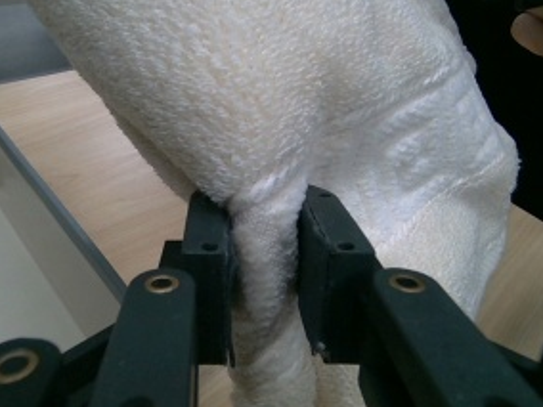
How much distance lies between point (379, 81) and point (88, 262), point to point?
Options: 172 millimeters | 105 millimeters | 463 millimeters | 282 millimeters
172 millimeters
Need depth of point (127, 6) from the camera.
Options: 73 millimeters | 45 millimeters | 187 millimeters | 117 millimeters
73 millimeters
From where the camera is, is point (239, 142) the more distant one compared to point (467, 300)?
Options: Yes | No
No
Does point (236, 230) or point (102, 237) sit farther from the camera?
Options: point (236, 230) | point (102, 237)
point (102, 237)
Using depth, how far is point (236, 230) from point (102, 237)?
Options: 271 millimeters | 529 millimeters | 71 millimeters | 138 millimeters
271 millimeters
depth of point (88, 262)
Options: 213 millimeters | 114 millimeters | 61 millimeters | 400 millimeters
213 millimeters
